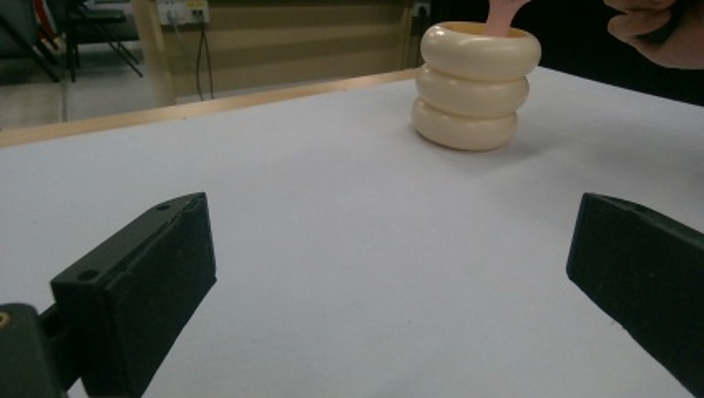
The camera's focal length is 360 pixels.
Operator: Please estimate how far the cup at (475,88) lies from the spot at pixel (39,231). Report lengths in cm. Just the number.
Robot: 32.6
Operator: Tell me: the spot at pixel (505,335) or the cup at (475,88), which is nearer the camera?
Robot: spot at pixel (505,335)
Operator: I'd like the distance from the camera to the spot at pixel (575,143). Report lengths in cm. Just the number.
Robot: 36.9
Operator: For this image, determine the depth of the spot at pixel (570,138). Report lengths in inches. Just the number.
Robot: 14.9
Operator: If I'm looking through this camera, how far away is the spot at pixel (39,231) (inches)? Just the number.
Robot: 8.4
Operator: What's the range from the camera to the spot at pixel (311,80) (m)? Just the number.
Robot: 1.653
